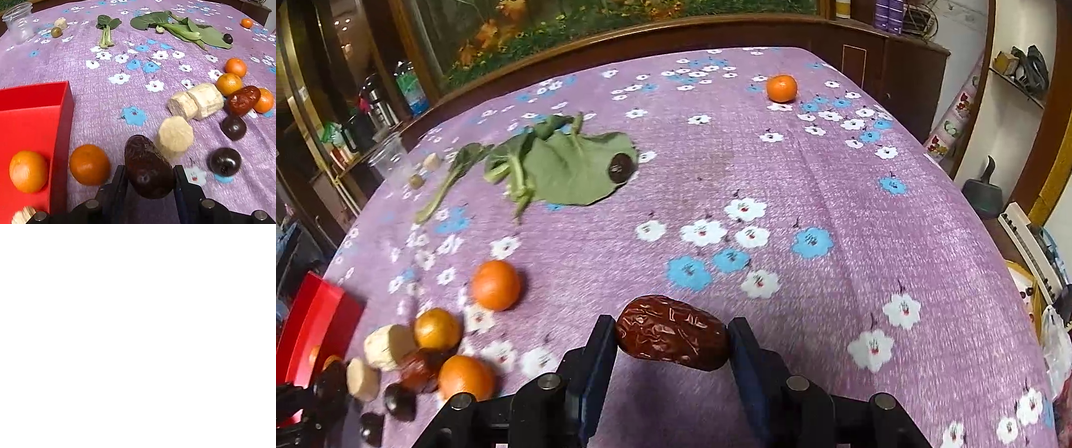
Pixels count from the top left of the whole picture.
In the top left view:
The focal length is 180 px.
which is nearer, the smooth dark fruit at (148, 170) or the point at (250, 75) The smooth dark fruit at (148, 170).
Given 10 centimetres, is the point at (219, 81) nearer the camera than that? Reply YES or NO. NO
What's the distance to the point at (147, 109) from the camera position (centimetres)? Estimated at 19 centimetres.
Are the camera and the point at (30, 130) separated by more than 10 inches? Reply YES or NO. NO
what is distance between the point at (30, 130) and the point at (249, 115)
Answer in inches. About 10 inches apart.
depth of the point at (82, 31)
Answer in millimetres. 324 millimetres from the camera.
